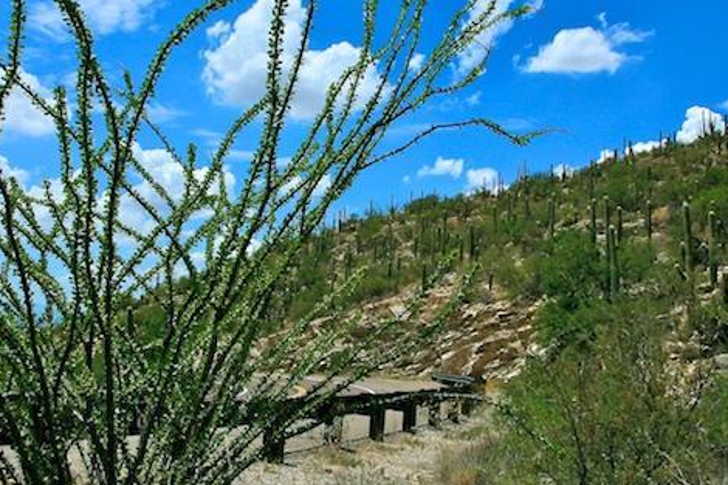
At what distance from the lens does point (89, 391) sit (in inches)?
124

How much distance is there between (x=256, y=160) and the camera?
330cm

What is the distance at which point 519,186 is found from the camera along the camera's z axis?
3664 centimetres

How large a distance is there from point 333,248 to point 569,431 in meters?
28.2

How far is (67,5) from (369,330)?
192 centimetres

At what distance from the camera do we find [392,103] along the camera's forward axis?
130 inches

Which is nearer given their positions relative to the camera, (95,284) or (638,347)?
(95,284)

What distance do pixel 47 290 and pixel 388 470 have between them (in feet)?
23.3

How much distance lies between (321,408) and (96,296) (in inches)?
49.8

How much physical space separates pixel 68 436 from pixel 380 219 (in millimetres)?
35359

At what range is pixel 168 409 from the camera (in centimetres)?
333

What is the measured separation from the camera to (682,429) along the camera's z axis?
695 centimetres

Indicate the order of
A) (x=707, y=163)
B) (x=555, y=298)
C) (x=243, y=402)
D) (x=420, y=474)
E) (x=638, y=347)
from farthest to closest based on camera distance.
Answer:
(x=707, y=163), (x=555, y=298), (x=420, y=474), (x=638, y=347), (x=243, y=402)

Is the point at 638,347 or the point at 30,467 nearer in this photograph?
the point at 30,467

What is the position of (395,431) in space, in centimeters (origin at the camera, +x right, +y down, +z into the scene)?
(46, 280, 1339)

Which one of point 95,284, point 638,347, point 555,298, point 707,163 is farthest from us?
point 707,163

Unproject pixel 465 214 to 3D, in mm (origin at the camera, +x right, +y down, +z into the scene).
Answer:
(3943, -1108, 34932)

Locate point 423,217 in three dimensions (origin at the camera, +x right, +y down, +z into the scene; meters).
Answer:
(2.40, -1.03, 36.30)

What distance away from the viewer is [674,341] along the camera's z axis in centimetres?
1479

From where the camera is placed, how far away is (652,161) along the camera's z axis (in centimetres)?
3315

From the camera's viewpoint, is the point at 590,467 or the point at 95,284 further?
the point at 590,467

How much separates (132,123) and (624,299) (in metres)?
12.9

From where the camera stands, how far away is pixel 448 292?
2608 cm
